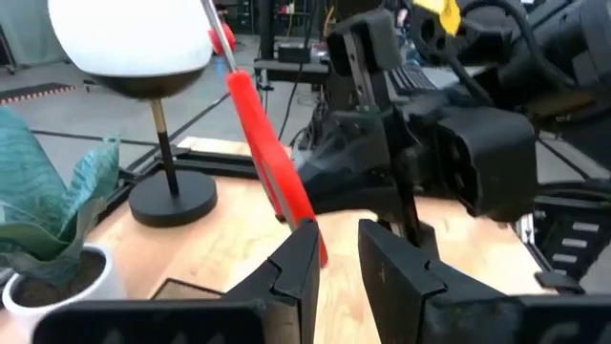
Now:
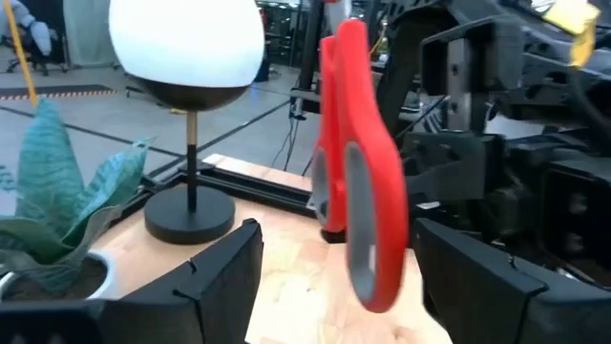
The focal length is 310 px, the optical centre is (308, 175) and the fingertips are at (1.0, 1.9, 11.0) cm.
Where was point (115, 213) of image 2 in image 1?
[101, 207]
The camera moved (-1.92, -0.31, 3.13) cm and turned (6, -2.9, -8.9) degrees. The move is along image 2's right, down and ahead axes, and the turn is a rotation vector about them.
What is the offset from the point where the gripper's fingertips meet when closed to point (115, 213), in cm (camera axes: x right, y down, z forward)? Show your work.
Match in image 1: (101, 207)
Lens distortion: small
With the camera's turn undone = (101, 207) rotated by (-6, 2.9, 8.9) degrees = (116, 208)
Parallax in y = 208 - 213 = -5 px, too small to triangulate
Depth by eye ≈ 28.5 cm
Right of the camera = (x - centre x) × depth / focal length = (115 - 308) × 28.5 / 310 = -17.7 cm
Down from the camera = (y - centre y) × depth / focal length = (213 - 175) × 28.5 / 310 = 3.5 cm
From the fingertips = (right, down, depth) - fingertips = (-17.7, 3.5, 28.5) - (1.0, 1.9, 11.0) = (-18.7, 1.6, 17.5) cm
Between the fingers? no
